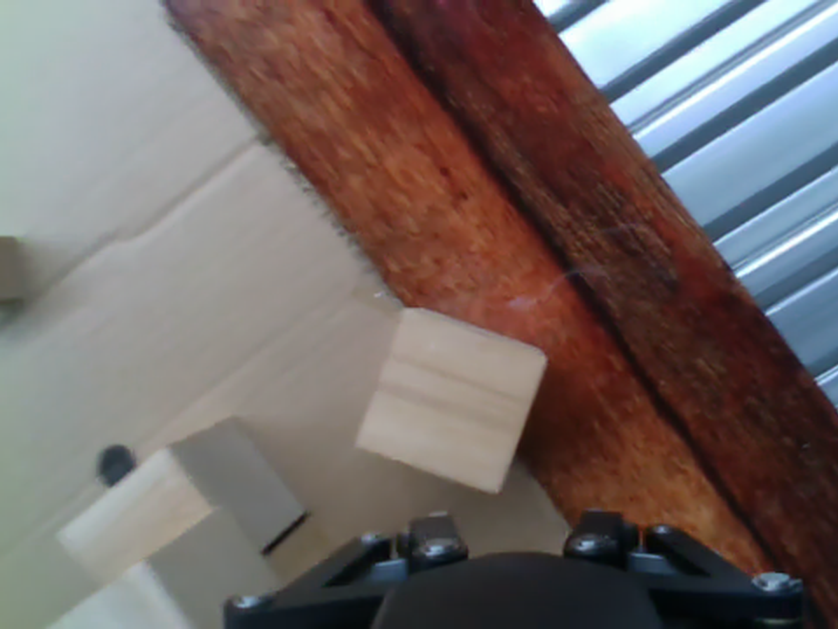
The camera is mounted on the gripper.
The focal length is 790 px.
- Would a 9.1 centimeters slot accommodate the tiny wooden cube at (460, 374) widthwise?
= yes
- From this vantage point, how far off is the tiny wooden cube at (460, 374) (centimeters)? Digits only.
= 31.4
